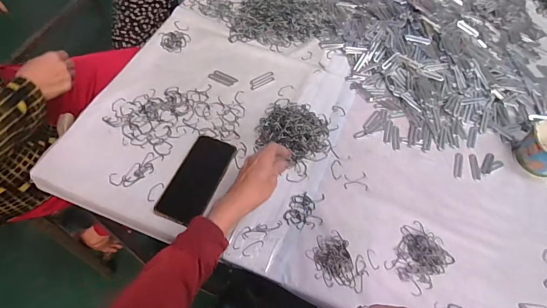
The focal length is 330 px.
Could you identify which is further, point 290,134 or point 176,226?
point 290,134

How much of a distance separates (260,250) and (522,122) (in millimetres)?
610

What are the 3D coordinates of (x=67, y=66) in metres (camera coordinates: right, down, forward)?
(-0.390, -0.166, 0.632)

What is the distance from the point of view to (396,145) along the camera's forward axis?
0.66 m

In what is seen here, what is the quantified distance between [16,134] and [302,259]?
50.6 cm

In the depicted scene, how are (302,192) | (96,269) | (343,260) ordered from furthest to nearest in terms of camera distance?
(96,269), (302,192), (343,260)

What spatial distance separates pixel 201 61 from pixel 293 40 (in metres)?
0.23

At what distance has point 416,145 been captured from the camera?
2.169 ft

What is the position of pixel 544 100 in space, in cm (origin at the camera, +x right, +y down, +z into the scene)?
(59.1, -11.6, 73.1)

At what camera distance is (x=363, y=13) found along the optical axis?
0.84m

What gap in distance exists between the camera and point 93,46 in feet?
5.92

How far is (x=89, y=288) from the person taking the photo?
1071mm

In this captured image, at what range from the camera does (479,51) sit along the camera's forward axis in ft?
2.51

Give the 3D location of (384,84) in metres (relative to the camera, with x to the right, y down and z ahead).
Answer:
(0.243, -0.153, 0.731)

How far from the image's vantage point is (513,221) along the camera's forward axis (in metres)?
0.59

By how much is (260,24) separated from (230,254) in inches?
21.41

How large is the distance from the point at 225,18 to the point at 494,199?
696 mm

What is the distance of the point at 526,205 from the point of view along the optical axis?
23.83 inches

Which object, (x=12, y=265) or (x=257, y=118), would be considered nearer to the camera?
(x=257, y=118)

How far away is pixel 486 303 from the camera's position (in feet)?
1.70

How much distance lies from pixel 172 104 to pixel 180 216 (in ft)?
0.80

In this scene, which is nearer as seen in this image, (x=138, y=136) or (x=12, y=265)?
(x=138, y=136)

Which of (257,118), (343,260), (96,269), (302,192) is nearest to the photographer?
(343,260)
